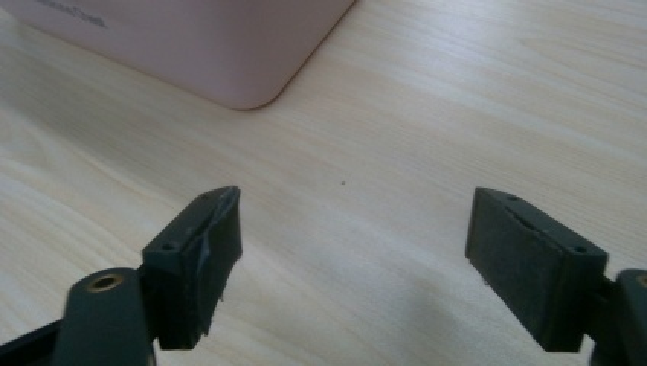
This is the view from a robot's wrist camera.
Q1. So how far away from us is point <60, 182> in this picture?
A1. 0.156 m

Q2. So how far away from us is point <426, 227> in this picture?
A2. 0.142 m

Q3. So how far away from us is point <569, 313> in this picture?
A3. 0.067 m

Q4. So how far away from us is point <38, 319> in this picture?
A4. 0.126 m

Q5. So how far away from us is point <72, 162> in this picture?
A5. 0.161 m

